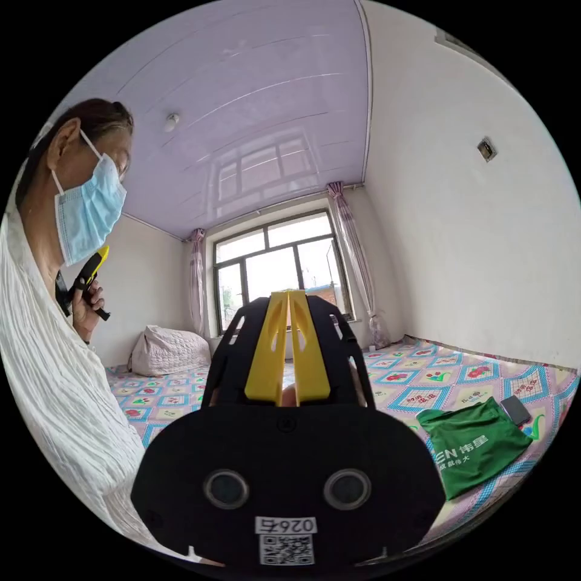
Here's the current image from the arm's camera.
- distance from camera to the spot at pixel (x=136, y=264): 1.90 m
